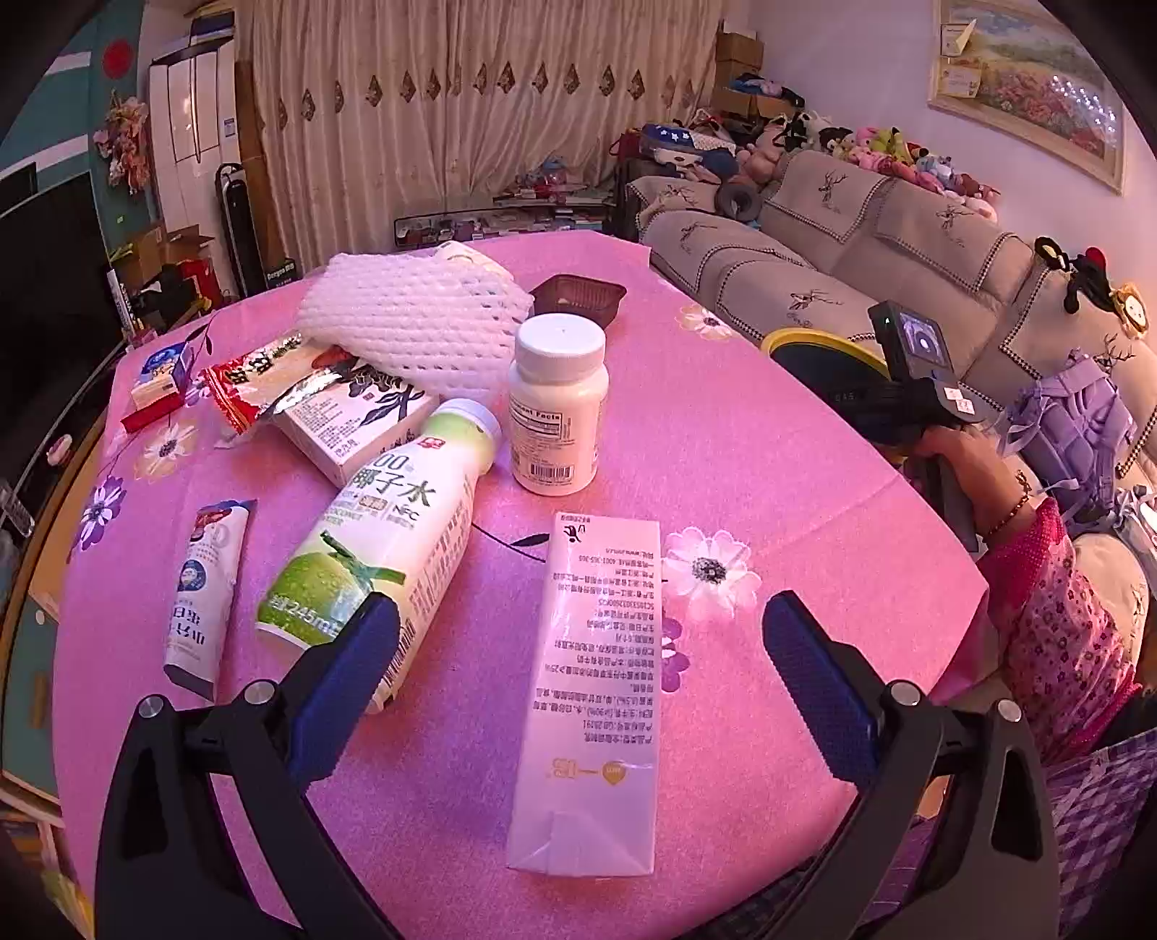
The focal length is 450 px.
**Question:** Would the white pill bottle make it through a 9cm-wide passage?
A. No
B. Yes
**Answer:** B.

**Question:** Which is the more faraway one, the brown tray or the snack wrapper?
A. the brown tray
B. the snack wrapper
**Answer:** A.

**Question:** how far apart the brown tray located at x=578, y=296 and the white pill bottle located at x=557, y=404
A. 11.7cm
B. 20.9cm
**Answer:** B.

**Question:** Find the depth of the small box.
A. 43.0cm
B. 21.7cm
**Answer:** B.

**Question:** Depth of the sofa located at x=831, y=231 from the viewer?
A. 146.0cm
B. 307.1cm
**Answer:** A.

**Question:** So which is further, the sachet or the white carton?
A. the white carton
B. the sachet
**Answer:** B.

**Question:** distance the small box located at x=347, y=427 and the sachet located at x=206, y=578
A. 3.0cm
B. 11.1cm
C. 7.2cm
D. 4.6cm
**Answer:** B.

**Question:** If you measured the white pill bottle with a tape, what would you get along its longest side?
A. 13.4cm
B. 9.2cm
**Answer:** B.

